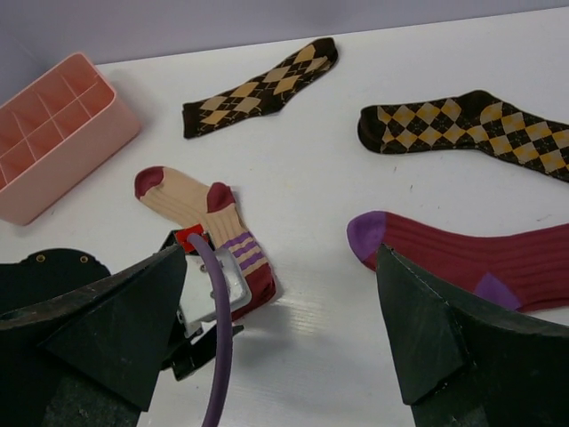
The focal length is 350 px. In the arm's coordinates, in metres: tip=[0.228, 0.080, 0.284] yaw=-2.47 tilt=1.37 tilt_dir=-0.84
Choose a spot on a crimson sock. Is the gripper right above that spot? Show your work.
Crimson sock: at (518, 271)
Where the gripper would land: (360, 342)
Offset right in the picture ≈ 0.175 m
Offset up in the picture ≈ 0.064 m
Picture right, in the arm's axes = (cos(yaw), sin(yaw)) = (cos(-2.47), sin(-2.47)) = (-0.783, -0.622)
Picture up, in the arm's axes = (-sin(yaw), cos(yaw)) = (0.622, -0.783)
Move = offset right × picture right + offset up × picture up = 0.175 × (-0.783, -0.622) + 0.064 × (0.622, -0.783) = (-0.097, -0.159) m
Target = tip + move = (0.228, 0.080) + (-0.097, -0.159) = (0.131, -0.079) m
Length of the move = √((-0.097)² + (-0.159)²) = 0.186 m
Lined up (within 0.02 m)? 0.186 ≥ 0.02, so no
